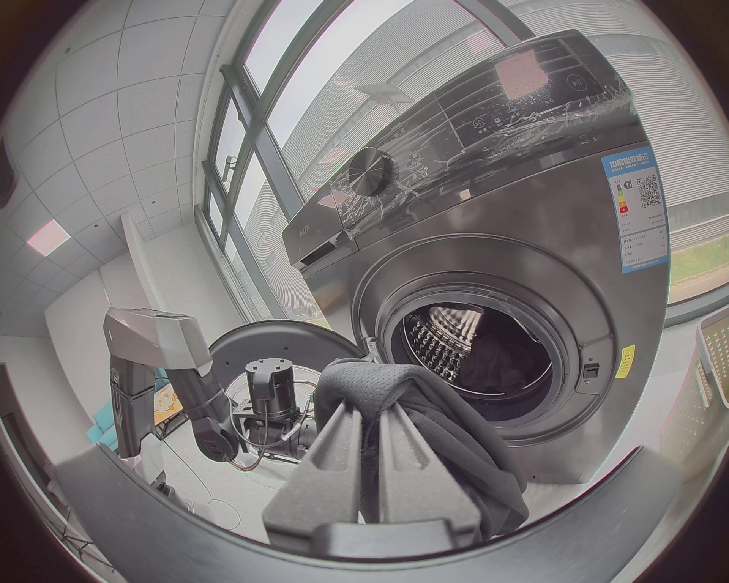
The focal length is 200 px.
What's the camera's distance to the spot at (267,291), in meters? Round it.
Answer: 2.45
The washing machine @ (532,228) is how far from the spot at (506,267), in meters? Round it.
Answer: 0.05
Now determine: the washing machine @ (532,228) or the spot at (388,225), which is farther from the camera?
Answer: spot at (388,225)
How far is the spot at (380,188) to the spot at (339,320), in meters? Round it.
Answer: 0.30
